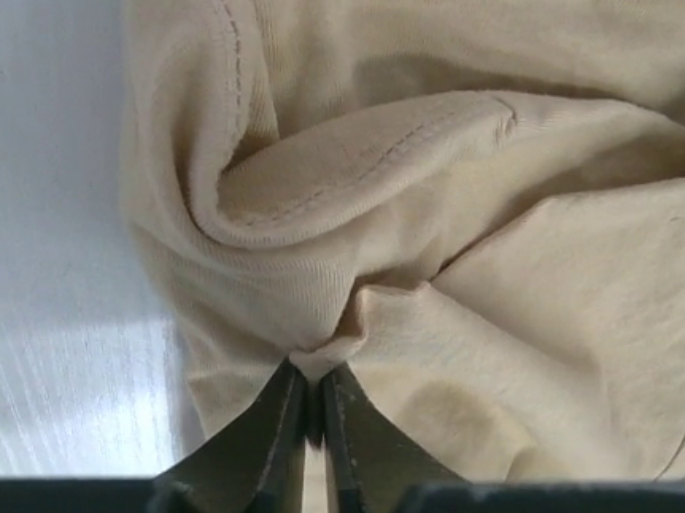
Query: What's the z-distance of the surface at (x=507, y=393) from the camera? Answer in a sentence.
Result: The depth is 184 millimetres.
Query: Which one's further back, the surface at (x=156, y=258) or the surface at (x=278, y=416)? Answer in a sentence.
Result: The surface at (x=156, y=258) sits farther back.
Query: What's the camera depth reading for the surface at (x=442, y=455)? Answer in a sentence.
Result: It's about 196 millimetres away.
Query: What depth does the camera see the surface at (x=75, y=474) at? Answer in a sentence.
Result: It's about 160 millimetres away.
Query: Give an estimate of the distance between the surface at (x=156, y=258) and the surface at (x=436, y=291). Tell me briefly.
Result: approx 67 millimetres
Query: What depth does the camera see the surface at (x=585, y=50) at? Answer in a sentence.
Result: It's 141 millimetres away.
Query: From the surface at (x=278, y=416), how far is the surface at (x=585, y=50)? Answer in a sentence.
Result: It comes to 103 millimetres.
